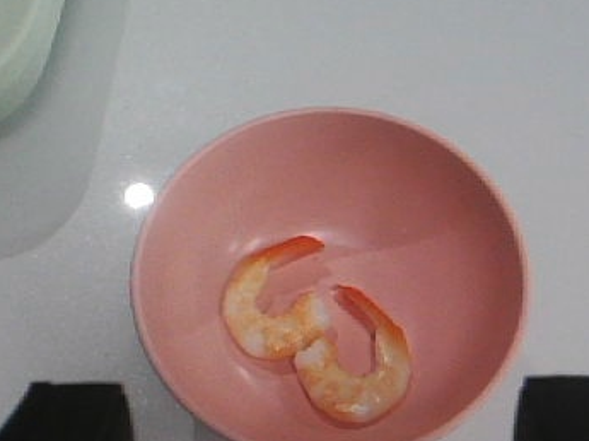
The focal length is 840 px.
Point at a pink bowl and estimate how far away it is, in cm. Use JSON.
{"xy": [419, 233], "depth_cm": 33.3}
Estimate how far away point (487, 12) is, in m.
0.425
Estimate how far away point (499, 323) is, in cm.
28.8
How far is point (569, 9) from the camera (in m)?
0.426
